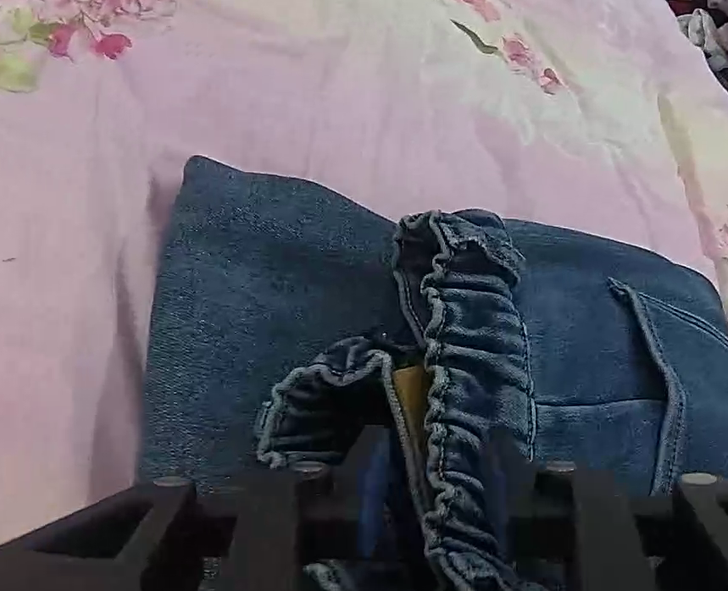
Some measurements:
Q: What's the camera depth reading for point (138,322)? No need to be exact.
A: It's 24 cm away.
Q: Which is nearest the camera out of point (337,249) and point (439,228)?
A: Pretty sure it's point (439,228).
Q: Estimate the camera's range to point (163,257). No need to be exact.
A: 24 cm.
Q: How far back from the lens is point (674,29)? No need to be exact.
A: About 67 cm.
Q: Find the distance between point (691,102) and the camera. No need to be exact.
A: Maybe 59 cm.
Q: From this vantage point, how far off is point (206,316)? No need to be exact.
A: The depth is 24 cm.
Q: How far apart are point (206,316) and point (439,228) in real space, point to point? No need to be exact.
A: Around 10 cm.
